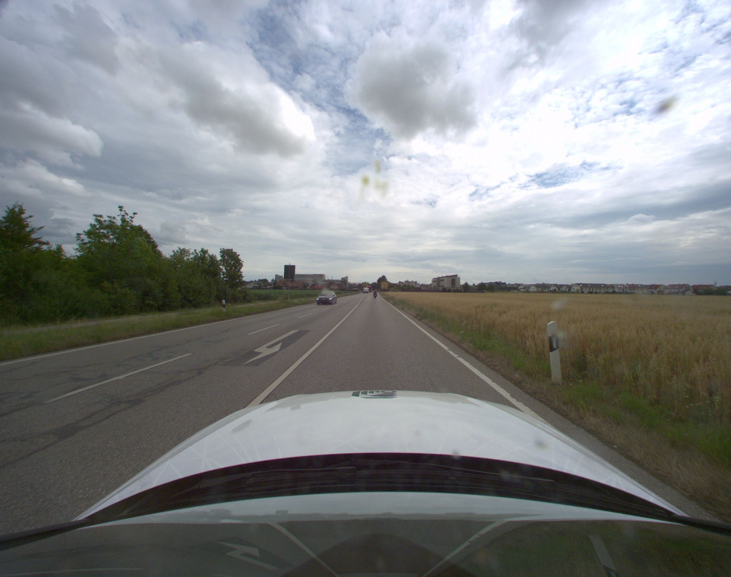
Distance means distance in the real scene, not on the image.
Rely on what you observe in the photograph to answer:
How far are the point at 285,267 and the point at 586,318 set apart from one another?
92.8 ft

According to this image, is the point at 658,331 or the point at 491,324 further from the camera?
the point at 491,324

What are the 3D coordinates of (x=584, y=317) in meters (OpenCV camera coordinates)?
(5.38, 0.77, 6.87)

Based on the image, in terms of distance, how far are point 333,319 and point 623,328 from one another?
11.8m

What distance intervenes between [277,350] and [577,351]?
685 centimetres

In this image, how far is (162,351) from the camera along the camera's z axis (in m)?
7.23

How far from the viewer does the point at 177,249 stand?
33488mm

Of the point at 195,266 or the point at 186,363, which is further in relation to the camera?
the point at 195,266

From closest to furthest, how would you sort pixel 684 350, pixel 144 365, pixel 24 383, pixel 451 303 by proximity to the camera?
pixel 684 350
pixel 24 383
pixel 144 365
pixel 451 303

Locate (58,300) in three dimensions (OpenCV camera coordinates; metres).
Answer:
(-15.99, 0.67, 14.02)

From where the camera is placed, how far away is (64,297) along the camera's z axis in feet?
47.2

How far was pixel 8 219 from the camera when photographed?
14254mm

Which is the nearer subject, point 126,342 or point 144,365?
point 144,365

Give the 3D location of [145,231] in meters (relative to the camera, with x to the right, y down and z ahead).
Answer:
(-22.45, -5.45, 27.34)

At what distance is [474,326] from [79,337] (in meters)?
12.6

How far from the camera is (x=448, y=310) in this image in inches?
607

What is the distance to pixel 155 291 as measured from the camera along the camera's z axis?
1959 cm

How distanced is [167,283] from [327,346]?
64.4 ft

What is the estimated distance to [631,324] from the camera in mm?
5631

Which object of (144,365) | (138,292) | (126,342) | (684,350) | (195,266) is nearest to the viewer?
(684,350)

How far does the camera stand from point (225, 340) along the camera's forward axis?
8722mm

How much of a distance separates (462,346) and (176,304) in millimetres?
22711

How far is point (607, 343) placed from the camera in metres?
4.95
